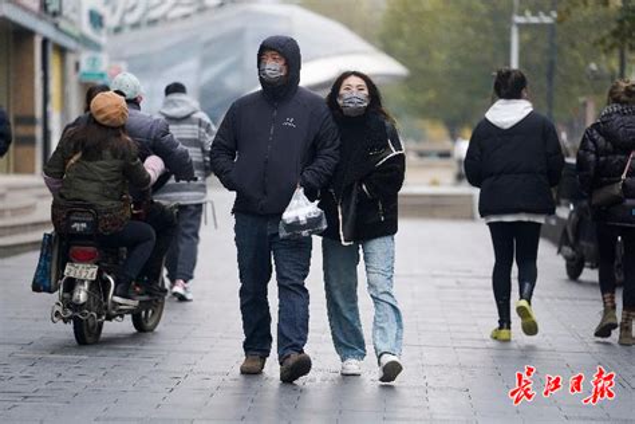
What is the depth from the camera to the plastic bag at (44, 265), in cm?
1099.2
